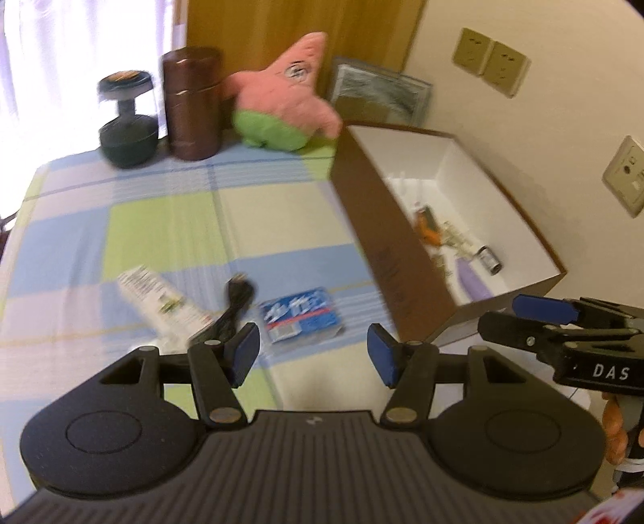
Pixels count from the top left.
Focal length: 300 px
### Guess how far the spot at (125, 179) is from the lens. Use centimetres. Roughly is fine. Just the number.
44

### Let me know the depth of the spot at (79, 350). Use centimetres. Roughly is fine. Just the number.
25

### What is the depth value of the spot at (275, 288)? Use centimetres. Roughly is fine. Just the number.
37

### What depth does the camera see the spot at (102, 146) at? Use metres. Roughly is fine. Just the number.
0.41

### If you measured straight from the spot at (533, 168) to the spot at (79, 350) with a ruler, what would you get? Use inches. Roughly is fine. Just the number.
28

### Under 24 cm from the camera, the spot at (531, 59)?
no

